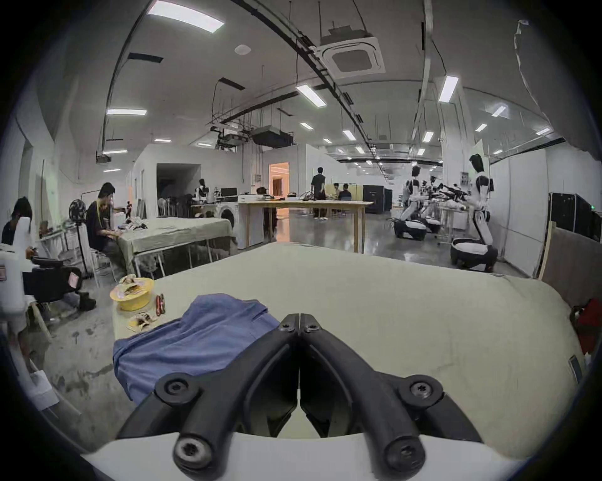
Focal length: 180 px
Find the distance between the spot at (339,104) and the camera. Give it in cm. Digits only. 523.0
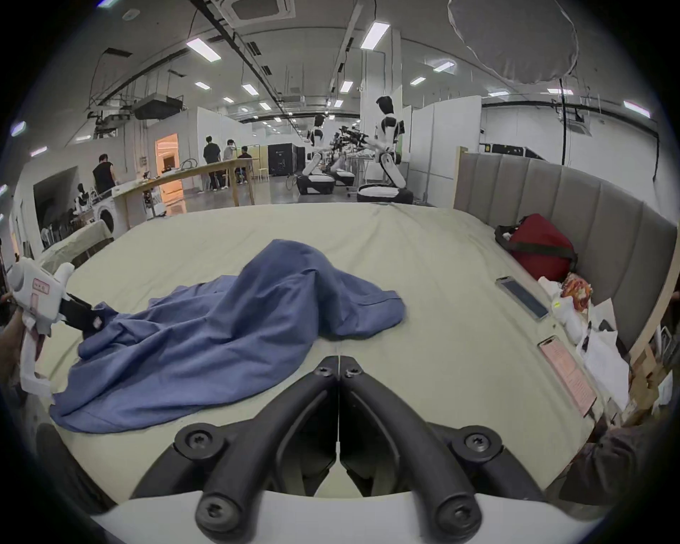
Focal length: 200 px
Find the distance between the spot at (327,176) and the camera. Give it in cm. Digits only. 353.1
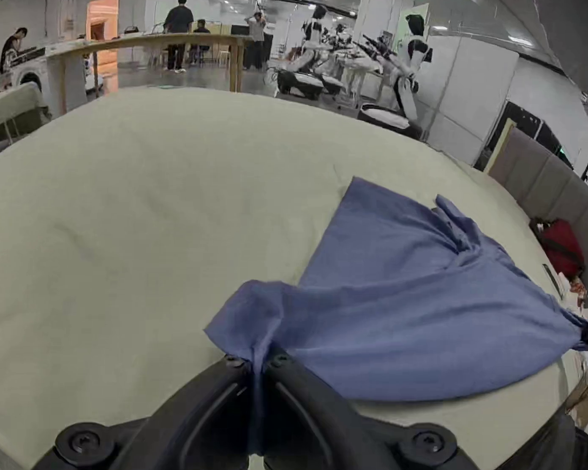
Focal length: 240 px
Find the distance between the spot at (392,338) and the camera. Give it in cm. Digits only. 18.0
